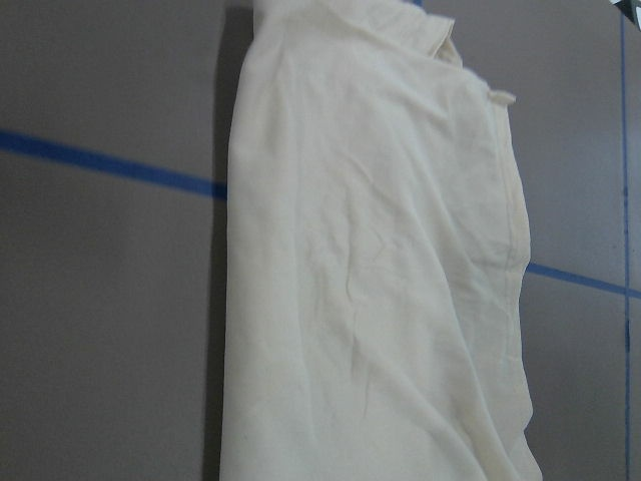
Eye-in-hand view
Prompt: Could you tell me how far apart the surface at x=253, y=46 and the surface at x=162, y=103 really are? A rough figure will do.
Response: Approximately 0.07 m.

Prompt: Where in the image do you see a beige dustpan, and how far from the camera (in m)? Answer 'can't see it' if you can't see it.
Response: can't see it

Prompt: the surface at x=432, y=367 vs the surface at x=243, y=405, which is further away
Response: The surface at x=432, y=367.

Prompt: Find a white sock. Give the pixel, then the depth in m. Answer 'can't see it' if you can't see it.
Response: can't see it

